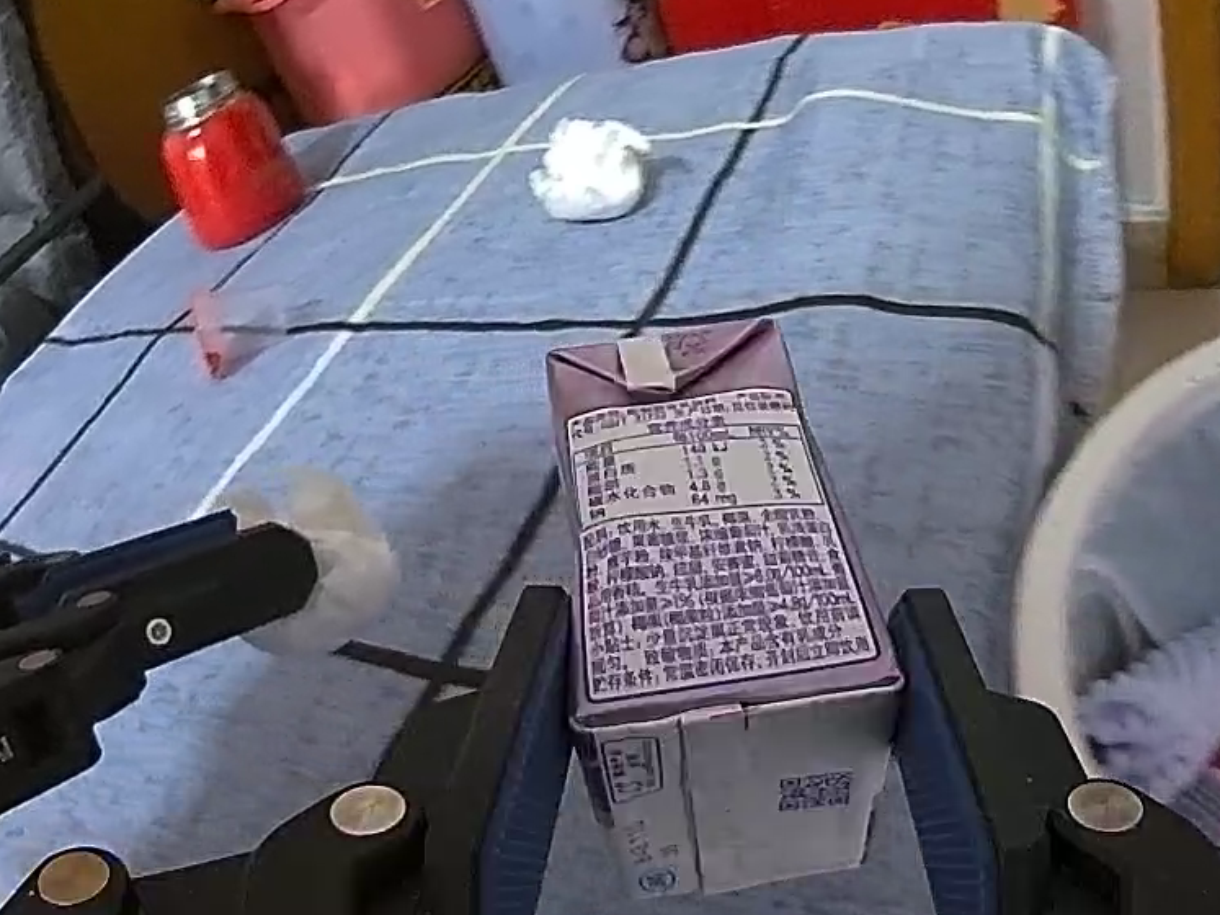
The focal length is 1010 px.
Turned upside down by a half turn, would the image show the metal lid @ 201,98 in its left half? -> No.
From the camera's own point of view, is the metal lid @ 201,98 toward its left or right? -> Left.
